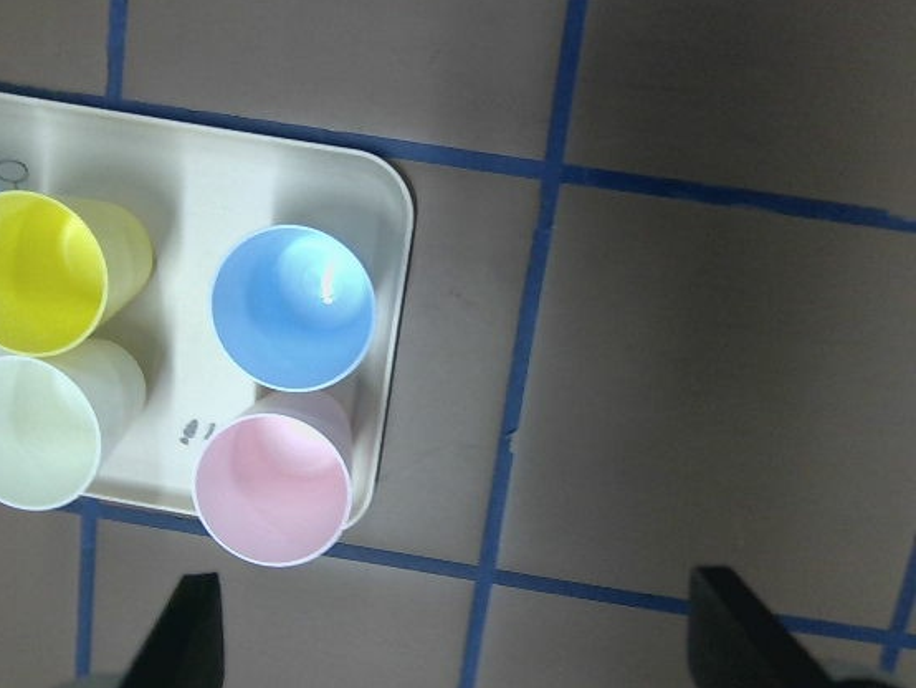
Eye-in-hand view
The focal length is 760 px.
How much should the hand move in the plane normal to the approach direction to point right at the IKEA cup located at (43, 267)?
19.1 cm left, 5.5 cm up

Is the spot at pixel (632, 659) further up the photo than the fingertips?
no

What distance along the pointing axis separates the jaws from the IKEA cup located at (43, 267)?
23.9 cm

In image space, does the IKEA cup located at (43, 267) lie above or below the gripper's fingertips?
above

